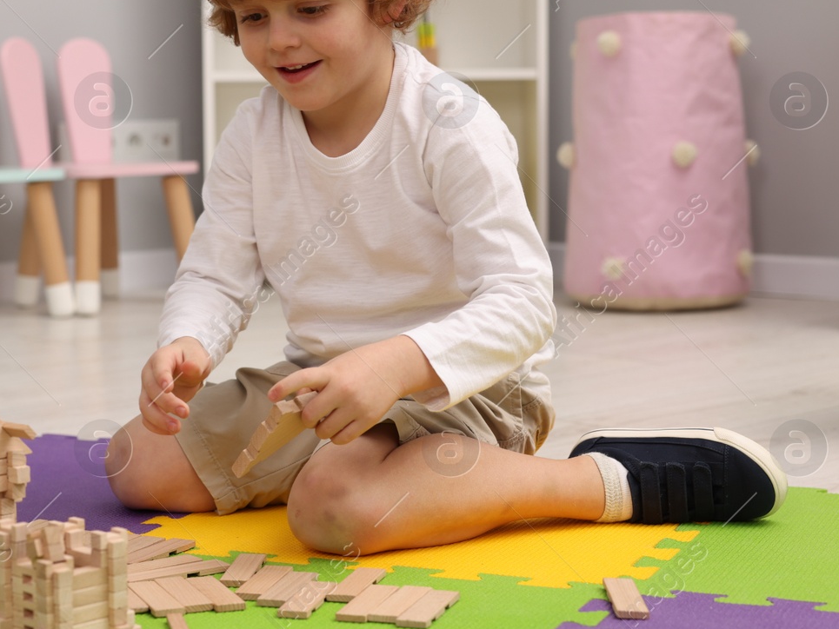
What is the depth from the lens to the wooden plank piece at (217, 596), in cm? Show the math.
Edge pixels: (193, 577), (234, 610)
Actual size parallel to the image plane: about 3.2 cm
Size in pixels = sqrt((234 - 193)^2 + (610 - 577)^2) = 53 px
Focal length: about 1380 px
Depth = focal length * actual size / size in pixels = 1380 * 3.2 / 53 = 83.3 cm
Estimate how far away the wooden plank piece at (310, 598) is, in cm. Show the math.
Edge pixels: (279, 617), (336, 584)
Actual size parallel to the image plane: about 3.9 cm
Size in pixels = sqrt((336 - 279)^2 + (617 - 584)^2) = 66 px
Depth = focal length * actual size / size in pixels = 1380 * 3.9 / 66 = 81.5 cm
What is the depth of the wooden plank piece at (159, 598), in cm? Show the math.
Edge pixels: (129, 583), (183, 613)
Actual size parallel to the image plane: about 3.7 cm
Size in pixels = sqrt((183 - 129)^2 + (613 - 583)^2) = 62 px
Depth = focal length * actual size / size in pixels = 1380 * 3.7 / 62 = 82.4 cm
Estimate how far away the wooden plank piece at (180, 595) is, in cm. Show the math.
Edge pixels: (154, 580), (213, 607)
Actual size parallel to the image plane: about 3.9 cm
Size in pixels = sqrt((213 - 154)^2 + (607 - 580)^2) = 65 px
Depth = focal length * actual size / size in pixels = 1380 * 3.9 / 65 = 82.8 cm
